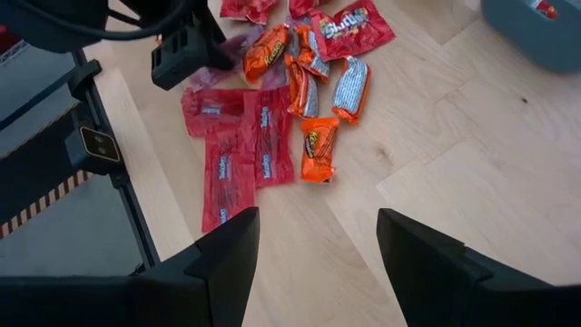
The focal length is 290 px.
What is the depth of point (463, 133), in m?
0.267
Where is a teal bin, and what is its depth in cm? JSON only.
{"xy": [546, 36], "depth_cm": 23.2}
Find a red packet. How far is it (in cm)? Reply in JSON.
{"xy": [351, 32], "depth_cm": 31.2}
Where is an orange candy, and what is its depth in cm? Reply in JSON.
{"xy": [265, 51], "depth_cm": 32.9}
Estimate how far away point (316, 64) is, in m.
0.303
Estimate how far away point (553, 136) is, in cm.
24.6
